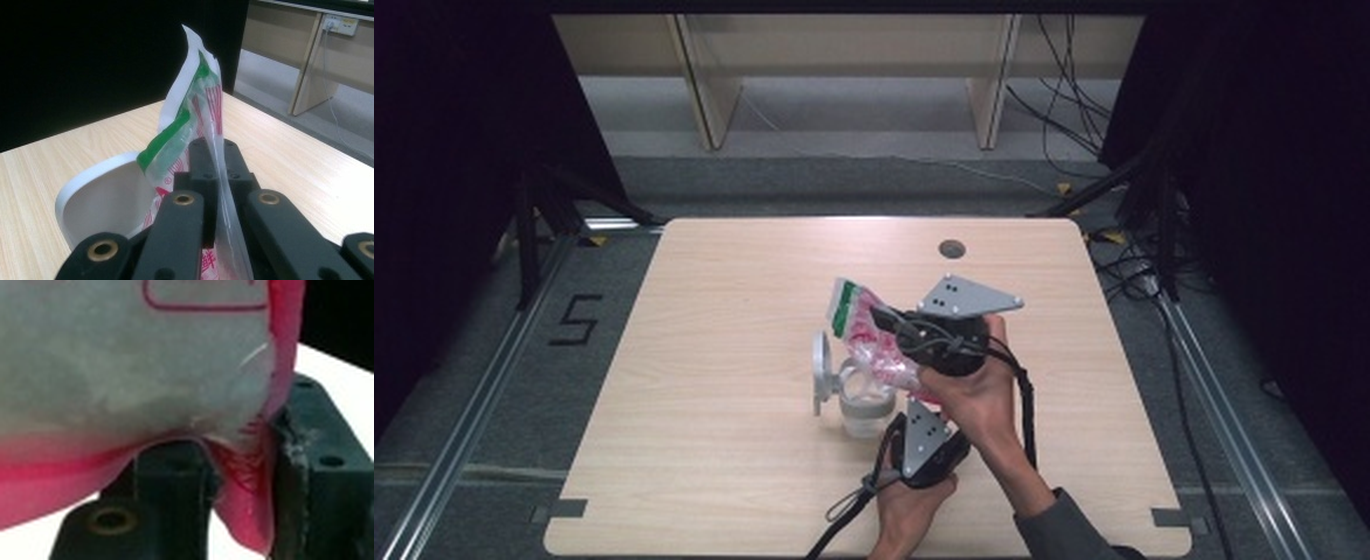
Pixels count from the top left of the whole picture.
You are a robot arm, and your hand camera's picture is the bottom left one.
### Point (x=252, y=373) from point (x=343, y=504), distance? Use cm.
2.1 cm

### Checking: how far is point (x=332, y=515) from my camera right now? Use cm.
7.8 cm

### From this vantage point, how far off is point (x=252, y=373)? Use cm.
8.5 cm

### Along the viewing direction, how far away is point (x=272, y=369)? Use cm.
8.8 cm

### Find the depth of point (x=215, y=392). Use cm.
8.3 cm

